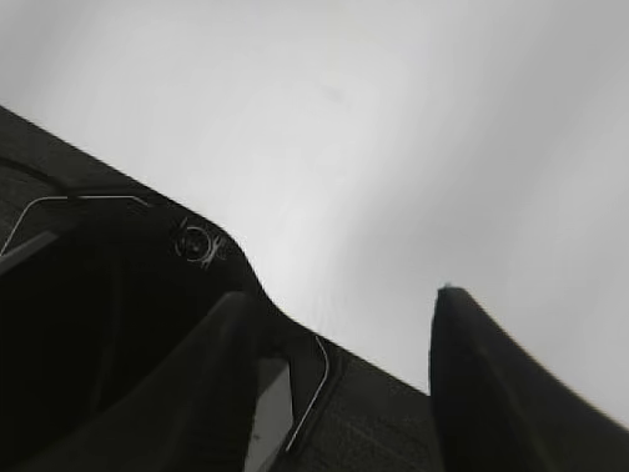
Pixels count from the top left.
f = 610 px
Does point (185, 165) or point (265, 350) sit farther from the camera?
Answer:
Point (265, 350) is further away.
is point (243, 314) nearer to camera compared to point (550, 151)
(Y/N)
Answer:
Y
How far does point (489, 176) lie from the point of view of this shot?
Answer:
I'd say 11.8 in.
